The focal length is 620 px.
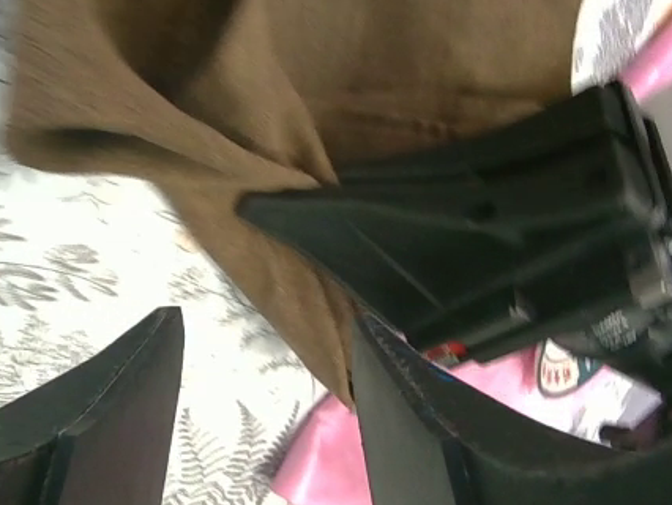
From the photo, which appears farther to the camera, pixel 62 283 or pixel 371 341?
pixel 62 283

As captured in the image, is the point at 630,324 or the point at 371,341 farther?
the point at 630,324

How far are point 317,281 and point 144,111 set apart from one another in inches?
5.19

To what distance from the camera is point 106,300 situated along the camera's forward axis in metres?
0.210

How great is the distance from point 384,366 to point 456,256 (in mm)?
114

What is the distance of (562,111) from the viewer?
0.672 ft

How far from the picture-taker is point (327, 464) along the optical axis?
34.2 centimetres

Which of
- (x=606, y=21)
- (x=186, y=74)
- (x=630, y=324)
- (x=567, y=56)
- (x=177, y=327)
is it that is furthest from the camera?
(x=606, y=21)

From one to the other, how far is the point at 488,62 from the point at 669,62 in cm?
18.7

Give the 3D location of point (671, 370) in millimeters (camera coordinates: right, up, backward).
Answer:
(125, -44, -245)

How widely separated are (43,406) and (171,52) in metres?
0.121

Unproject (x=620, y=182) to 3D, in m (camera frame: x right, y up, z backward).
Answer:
(0.078, 0.020, -0.180)

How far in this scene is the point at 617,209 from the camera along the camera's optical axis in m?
0.179

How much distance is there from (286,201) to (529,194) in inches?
2.99

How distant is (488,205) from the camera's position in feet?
0.649

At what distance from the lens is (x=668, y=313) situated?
0.226 meters

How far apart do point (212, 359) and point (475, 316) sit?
0.365 feet

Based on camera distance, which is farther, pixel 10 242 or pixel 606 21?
pixel 606 21

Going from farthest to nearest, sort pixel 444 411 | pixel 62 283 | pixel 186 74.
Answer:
pixel 62 283 → pixel 186 74 → pixel 444 411

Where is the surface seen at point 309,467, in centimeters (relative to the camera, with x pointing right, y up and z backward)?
(-1.4, -11.3, -32.7)

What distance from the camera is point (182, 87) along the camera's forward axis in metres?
0.166

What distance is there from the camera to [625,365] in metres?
0.244

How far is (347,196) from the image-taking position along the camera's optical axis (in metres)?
0.208
